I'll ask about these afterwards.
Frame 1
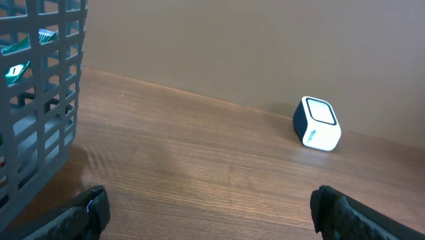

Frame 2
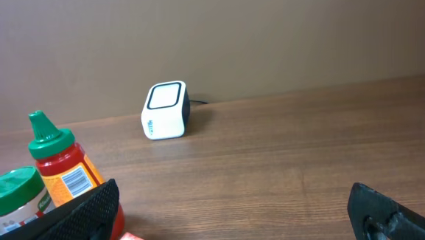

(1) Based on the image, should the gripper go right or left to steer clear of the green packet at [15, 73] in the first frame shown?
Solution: Right
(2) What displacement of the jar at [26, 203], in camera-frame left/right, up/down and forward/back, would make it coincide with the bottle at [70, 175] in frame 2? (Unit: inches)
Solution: Right: 3.1 inches; up: 1.7 inches; back: 1.4 inches
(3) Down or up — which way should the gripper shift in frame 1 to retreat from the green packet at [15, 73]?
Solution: Down
